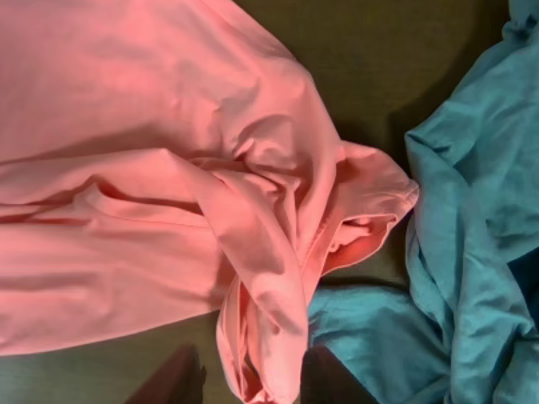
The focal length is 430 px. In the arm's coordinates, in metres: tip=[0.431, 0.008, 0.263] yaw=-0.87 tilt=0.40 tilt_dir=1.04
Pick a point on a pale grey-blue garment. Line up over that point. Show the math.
Pale grey-blue garment: at (495, 148)
Spot straight below the gripper: (292, 244)
Gap right in the image ≈ 0.141 m
Gap up in the image ≈ 0.067 m
Image right, in the arm's axes = (cos(yaw), sin(yaw)) = (cos(-0.87), sin(-0.87)) = (0.645, -0.764)
Image up, in the arm's axes = (-sin(yaw), cos(yaw)) = (0.764, 0.645)
Move = gap right · image right + gap up · image up = 0.141 · (0.645, -0.764) + 0.067 · (0.764, 0.645) = (0.142, -0.065) m
Goal = tip + move = (0.431, 0.008) + (0.142, -0.065) = (0.573, -0.057) m
Distance to move = √(0.142² + (-0.065)²) = 0.156 m
Already lined up (within 0.02 m)? 0.156 ≥ 0.02, so no
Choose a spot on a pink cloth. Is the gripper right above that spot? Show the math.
Pink cloth: at (100, 183)
Spot straight below the gripper: (292, 244)
Gap right in the image ≈ -0.156 m
Gap up in the image ≈ 0.040 m
Image right, in the arm's axes = (cos(yaw), sin(yaw)) = (cos(-0.87), sin(-0.87)) = (0.645, -0.764)
Image up, in the arm's axes = (-sin(yaw), cos(yaw)) = (0.764, 0.645)
Move = gap right · image right + gap up · image up = -0.156 · (0.645, -0.764) + 0.040 · (0.764, 0.645) = (-0.070, 0.145) m
Goal = tip + move = (0.431, 0.008) + (-0.070, 0.145) = (0.361, 0.153) m
Distance to move = √((-0.070)² + 0.145²) = 0.161 m
Lined up (within 0.02 m)? 0.161 ≥ 0.02, so no
